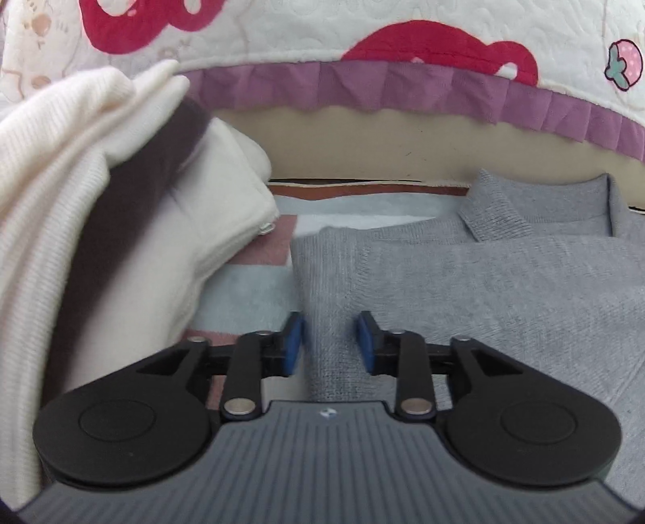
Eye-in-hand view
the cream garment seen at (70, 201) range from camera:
0.080 m
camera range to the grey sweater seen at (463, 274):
0.165 m
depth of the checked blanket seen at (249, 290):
0.195 m
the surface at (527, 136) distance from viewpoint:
0.231 m
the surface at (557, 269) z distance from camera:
0.161 m
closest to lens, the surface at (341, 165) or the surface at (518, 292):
The surface at (518, 292)
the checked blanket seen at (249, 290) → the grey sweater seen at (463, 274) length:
0.137 m
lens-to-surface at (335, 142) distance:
0.266 m
